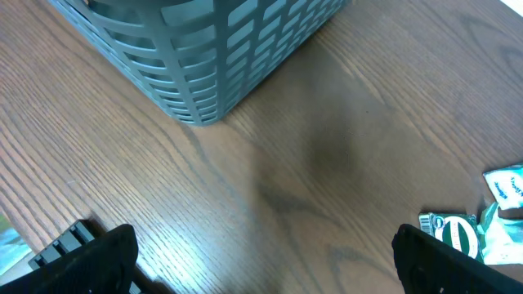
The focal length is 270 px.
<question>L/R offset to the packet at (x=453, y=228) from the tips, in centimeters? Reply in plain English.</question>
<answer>Seen from the wrist camera, the packet at (x=453, y=228) is offset from the fingertips by 23.7 cm right.</answer>
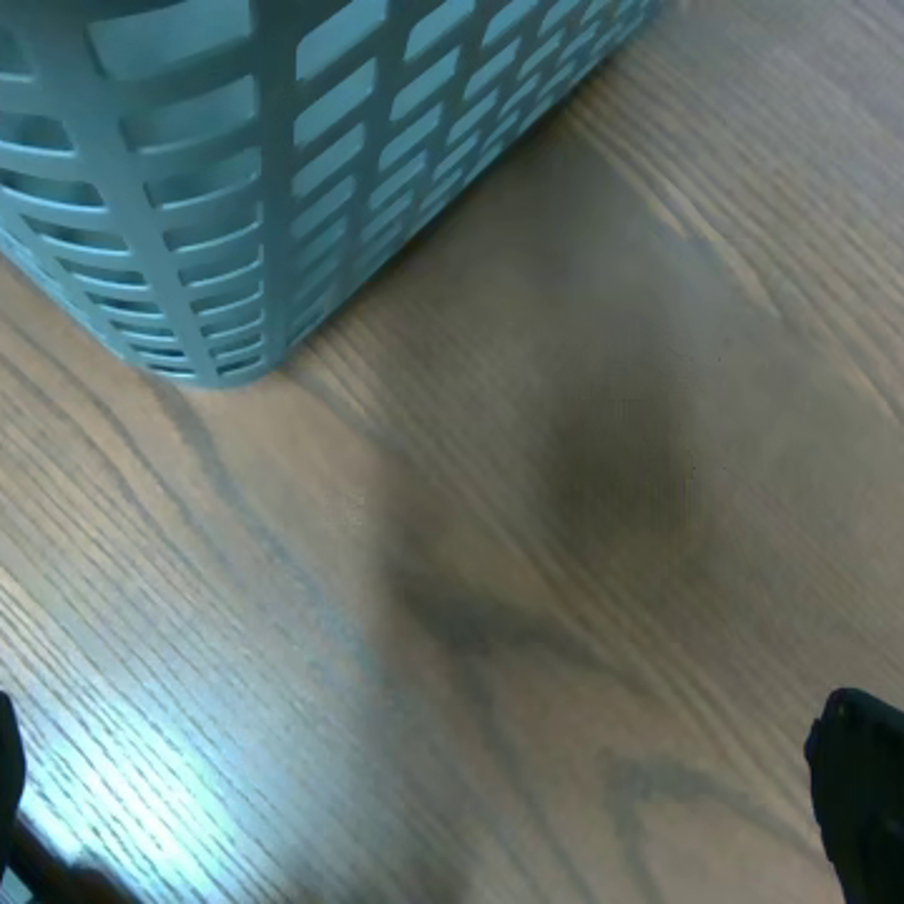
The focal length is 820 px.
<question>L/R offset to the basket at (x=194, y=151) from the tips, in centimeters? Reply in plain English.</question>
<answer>Seen from the wrist camera, the basket at (x=194, y=151) is offset from the fingertips by 4.4 cm left.</answer>
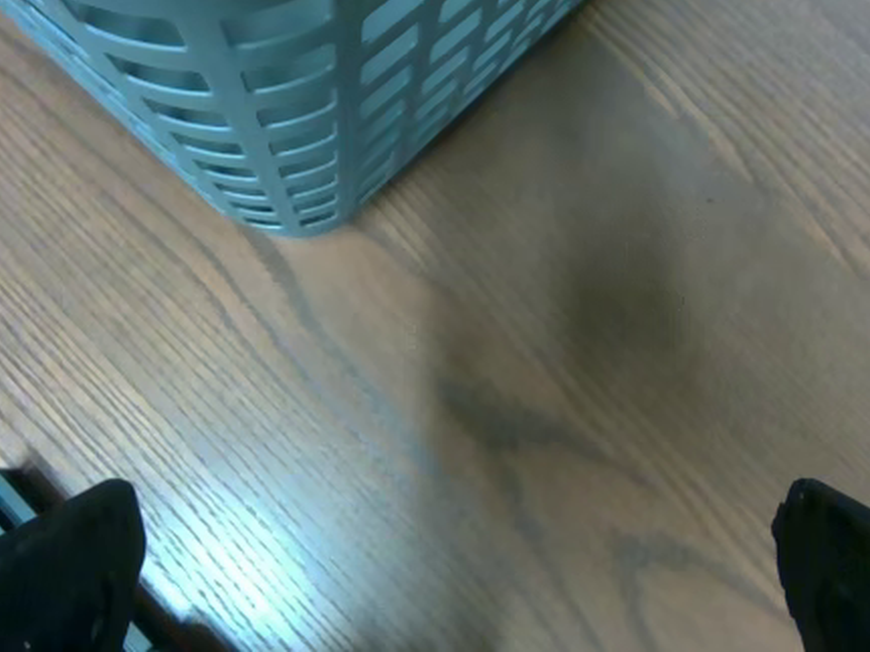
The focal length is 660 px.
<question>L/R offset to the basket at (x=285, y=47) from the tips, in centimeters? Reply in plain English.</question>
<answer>Seen from the wrist camera, the basket at (x=285, y=47) is offset from the fingertips by 4.0 cm left.</answer>
